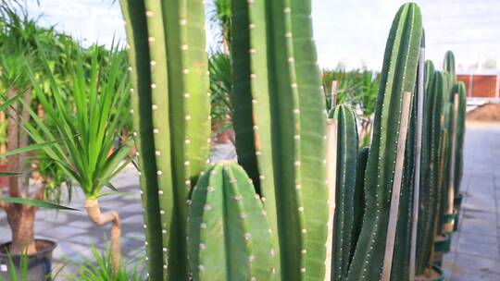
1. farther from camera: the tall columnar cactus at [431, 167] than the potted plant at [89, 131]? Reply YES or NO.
YES
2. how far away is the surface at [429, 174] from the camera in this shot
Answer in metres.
4.22
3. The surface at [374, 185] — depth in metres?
3.42
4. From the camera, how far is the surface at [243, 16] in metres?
2.72
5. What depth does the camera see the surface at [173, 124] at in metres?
2.72
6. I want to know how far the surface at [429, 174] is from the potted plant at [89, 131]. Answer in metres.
2.04
